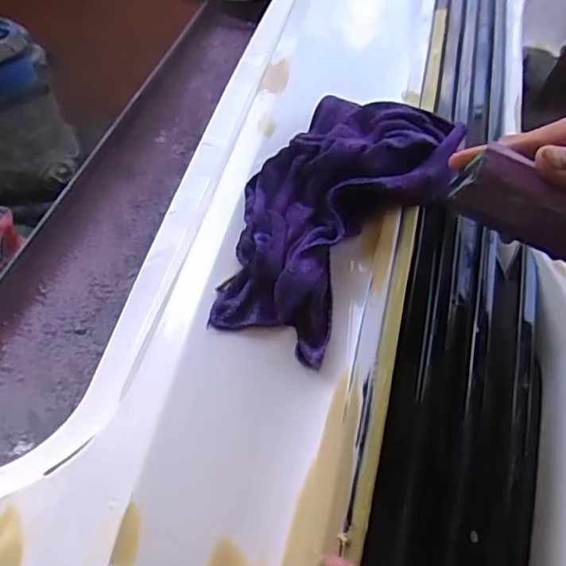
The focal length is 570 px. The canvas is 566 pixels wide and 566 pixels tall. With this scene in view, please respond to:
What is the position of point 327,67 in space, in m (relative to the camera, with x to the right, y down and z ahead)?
(0.075, -0.358, 0.957)

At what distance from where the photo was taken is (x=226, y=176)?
1.745 ft

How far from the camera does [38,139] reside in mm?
1722

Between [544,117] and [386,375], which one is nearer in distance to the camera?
[386,375]

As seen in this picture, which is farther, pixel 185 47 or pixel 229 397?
pixel 185 47

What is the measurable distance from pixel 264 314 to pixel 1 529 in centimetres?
23.7

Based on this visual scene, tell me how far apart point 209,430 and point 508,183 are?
25.2 cm

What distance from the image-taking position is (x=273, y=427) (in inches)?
16.03

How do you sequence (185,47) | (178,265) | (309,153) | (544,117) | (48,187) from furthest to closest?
(544,117), (48,187), (185,47), (178,265), (309,153)

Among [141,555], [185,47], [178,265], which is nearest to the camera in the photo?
[141,555]

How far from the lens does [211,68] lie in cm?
93.4

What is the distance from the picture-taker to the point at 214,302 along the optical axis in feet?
1.42

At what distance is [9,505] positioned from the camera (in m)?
0.41

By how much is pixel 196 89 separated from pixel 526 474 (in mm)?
707

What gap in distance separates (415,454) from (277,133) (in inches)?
11.95

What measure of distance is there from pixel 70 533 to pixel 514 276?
39.9cm

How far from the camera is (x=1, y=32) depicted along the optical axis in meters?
1.53

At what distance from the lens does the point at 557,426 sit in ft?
1.45

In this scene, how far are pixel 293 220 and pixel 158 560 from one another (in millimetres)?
250

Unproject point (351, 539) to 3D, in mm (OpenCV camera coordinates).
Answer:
(44, 162, 364)

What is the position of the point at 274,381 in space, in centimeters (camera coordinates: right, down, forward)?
(-0.6, 7.2, 41.5)

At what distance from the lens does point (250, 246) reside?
0.44m

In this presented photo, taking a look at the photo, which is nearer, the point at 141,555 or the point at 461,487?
the point at 141,555
